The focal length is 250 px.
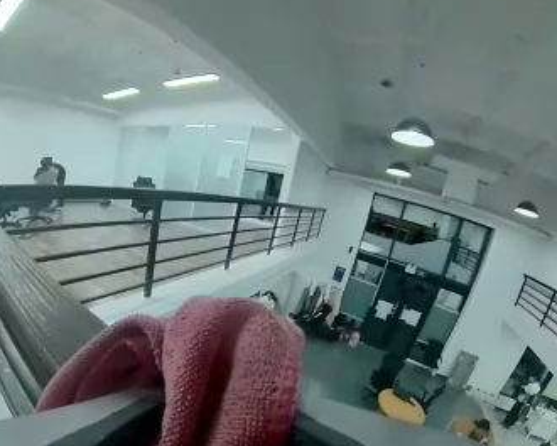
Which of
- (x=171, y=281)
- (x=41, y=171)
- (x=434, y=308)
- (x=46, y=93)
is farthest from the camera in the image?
(x=434, y=308)

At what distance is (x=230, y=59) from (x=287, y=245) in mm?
3925

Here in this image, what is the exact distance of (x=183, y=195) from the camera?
2025mm

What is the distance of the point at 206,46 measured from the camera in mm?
1823

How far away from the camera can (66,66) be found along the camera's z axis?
4354 millimetres

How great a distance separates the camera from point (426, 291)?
288.36 inches

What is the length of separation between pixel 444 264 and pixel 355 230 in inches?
111.98

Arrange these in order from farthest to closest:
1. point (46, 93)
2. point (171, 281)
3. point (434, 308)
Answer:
point (434, 308) → point (46, 93) → point (171, 281)

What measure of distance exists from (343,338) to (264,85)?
747.2 centimetres

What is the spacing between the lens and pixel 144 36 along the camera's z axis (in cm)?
385.7

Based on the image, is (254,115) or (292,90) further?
(254,115)

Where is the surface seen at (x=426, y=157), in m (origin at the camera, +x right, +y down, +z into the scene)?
(3.520, -1.580, 6.001)

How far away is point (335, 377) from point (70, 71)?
9953 mm

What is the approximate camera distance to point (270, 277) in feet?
13.081

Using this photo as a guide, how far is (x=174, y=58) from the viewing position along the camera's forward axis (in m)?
4.709

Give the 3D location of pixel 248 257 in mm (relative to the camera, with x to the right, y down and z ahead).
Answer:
(-442, 525, 3880)

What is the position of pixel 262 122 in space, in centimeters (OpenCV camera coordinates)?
(-27.5, -207.9, 526.4)

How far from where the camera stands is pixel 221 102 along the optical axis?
548.4cm

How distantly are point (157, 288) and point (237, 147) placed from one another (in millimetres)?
3999

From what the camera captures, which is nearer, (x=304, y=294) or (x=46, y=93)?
(x=46, y=93)

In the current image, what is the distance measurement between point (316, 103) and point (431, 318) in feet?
22.384

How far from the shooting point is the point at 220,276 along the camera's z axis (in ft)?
9.296

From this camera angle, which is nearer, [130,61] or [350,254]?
[130,61]
